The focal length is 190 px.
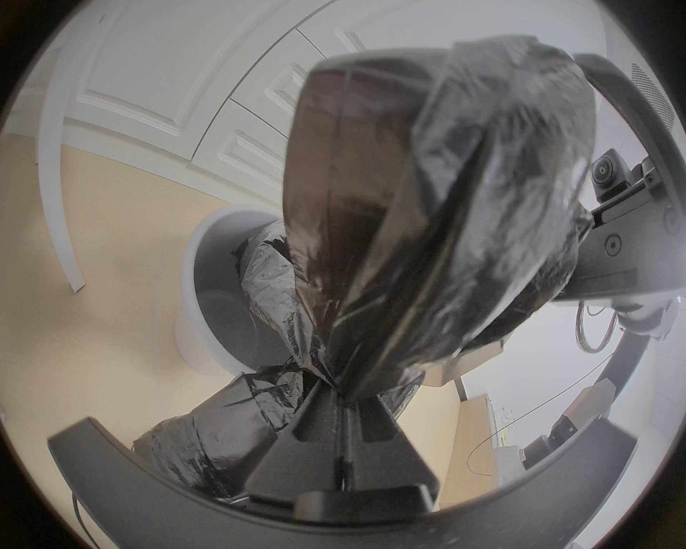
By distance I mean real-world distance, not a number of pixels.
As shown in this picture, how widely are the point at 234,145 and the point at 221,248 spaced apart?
0.302 metres

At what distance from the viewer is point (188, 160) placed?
0.317 metres

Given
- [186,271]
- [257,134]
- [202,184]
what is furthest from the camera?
[202,184]

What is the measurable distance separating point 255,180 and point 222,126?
0.559ft

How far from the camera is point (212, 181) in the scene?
39.7 centimetres

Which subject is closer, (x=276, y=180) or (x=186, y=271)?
(x=186, y=271)

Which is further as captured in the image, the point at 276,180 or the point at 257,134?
the point at 276,180

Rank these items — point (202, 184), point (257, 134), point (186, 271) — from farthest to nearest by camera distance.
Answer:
1. point (202, 184)
2. point (257, 134)
3. point (186, 271)

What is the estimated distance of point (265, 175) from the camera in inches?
17.31

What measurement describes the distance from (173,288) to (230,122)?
1.182ft

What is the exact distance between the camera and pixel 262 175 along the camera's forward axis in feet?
1.433

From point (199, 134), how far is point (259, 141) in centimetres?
13.8

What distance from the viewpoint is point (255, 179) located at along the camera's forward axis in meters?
0.442

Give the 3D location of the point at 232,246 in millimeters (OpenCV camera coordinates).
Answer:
(-152, -40, 233)

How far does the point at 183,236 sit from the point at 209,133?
23.5 cm

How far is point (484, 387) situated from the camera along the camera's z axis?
153.9 centimetres

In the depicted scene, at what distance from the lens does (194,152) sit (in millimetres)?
306

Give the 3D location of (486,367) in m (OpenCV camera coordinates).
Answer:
(1.557, 1.001, 1.559)

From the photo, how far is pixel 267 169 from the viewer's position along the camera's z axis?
0.427 meters

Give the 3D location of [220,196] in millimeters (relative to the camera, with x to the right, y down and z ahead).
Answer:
(-351, -226, 449)

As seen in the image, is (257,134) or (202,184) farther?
(202,184)

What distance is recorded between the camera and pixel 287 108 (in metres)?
0.301
